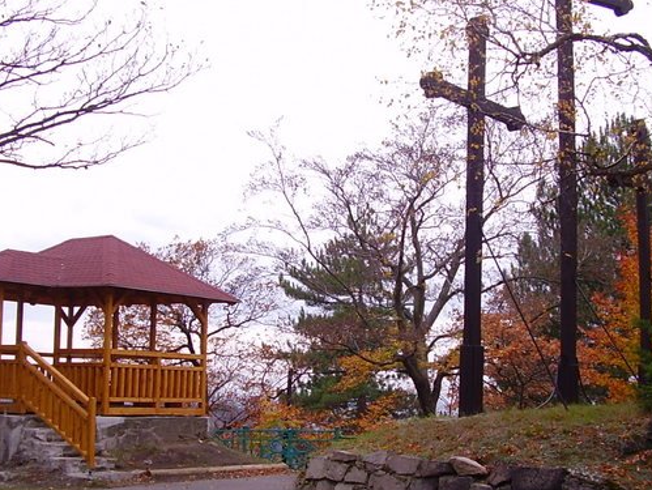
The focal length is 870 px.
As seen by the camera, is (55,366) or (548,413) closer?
(548,413)

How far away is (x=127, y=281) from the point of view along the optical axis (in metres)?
16.5

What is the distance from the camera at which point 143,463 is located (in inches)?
614

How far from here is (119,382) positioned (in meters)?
16.5

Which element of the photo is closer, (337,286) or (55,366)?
(55,366)

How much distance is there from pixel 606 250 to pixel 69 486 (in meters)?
13.9

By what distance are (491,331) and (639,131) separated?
14074 millimetres

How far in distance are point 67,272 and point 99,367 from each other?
195 cm

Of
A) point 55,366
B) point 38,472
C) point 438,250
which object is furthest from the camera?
point 438,250

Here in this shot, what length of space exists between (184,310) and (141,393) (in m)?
11.6

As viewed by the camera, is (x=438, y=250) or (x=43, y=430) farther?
(x=438, y=250)

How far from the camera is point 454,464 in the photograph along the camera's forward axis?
826cm

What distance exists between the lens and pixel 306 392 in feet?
92.7

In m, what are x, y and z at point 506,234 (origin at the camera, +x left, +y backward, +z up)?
(-4.34, -20.87, 0.25)

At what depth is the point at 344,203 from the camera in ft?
72.8

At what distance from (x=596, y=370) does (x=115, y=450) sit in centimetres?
1099

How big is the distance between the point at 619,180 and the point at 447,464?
3.58 metres

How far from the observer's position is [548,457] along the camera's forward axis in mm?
7796

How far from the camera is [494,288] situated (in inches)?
903

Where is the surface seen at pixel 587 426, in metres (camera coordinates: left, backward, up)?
(-2.58, -8.52, -1.80)

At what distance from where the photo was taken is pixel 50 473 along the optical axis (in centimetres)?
1437

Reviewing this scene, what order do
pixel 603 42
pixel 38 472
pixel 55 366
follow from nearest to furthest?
pixel 603 42, pixel 38 472, pixel 55 366

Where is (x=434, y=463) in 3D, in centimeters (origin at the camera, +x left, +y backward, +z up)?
(-106, -846, -214)
